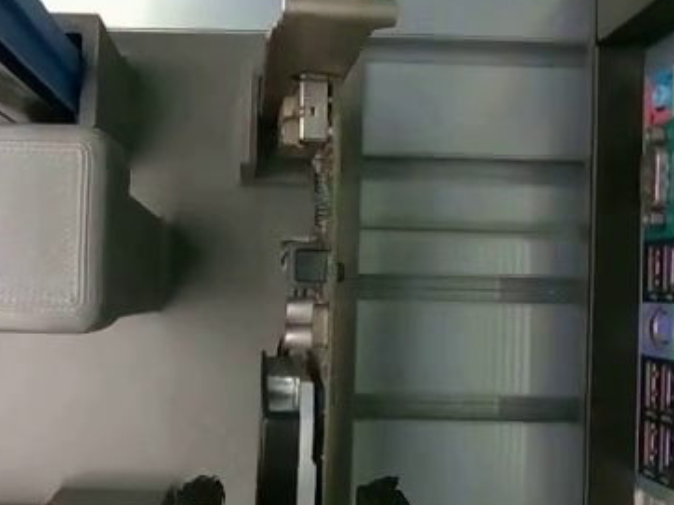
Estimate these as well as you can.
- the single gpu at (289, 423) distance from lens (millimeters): 161
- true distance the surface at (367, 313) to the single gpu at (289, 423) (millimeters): 89
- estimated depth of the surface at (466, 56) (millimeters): 253
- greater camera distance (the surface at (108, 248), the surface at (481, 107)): surface at (481, 107)
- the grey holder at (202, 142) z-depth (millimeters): 235
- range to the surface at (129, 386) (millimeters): 230
